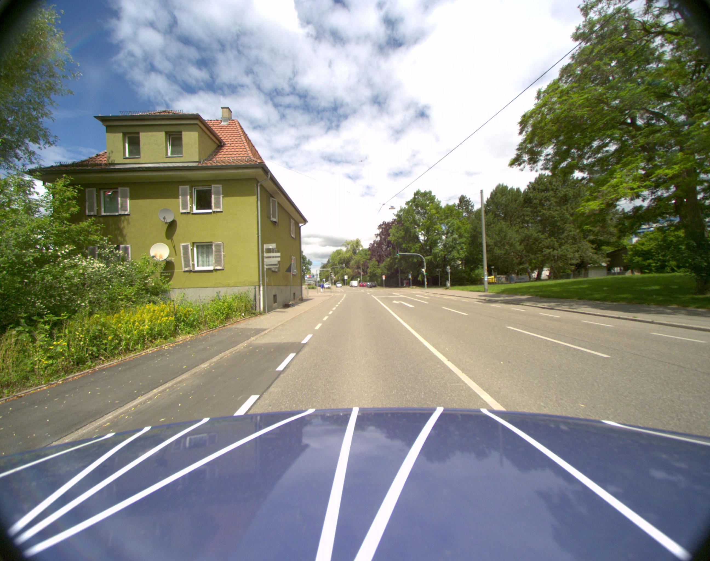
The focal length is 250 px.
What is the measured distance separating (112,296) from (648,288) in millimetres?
27312

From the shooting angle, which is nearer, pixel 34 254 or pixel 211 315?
pixel 34 254

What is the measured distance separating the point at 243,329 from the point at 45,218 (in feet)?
17.7

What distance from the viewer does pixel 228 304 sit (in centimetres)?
970

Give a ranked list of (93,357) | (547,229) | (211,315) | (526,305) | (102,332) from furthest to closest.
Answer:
(547,229) > (526,305) > (211,315) > (102,332) > (93,357)

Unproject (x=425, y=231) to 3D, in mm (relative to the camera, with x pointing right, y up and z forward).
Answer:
(13412, 10067, 48282)

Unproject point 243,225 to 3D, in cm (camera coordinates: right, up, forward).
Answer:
(-533, 271, 1178)

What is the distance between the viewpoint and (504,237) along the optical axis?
36383 millimetres

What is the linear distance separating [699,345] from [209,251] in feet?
54.8

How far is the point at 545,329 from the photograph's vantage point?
7981mm

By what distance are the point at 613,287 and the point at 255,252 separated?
2343 cm

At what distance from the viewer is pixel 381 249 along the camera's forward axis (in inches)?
2771

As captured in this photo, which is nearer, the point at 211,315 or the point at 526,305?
the point at 211,315

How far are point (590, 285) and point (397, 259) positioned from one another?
33.6 metres

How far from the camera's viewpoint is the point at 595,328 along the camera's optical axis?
312 inches

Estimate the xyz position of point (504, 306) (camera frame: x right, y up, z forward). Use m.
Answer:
(8.57, -1.36, 14.42)

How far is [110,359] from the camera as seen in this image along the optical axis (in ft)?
16.5

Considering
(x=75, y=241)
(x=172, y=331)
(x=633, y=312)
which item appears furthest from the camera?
(x=633, y=312)

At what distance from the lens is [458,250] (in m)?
42.6

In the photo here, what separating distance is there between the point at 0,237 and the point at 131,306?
3.52 metres

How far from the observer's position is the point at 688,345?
5.84 metres

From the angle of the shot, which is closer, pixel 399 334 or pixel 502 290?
pixel 399 334

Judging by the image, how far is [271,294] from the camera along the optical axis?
13.5 meters
